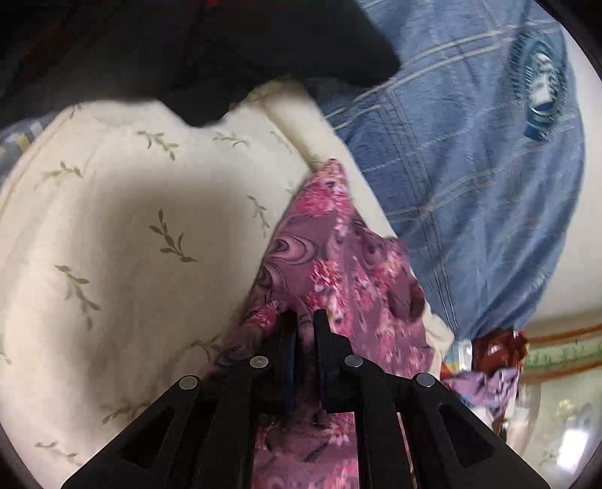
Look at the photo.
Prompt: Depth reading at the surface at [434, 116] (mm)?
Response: 162

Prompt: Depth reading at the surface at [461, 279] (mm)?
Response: 327

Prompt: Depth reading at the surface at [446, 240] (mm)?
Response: 270

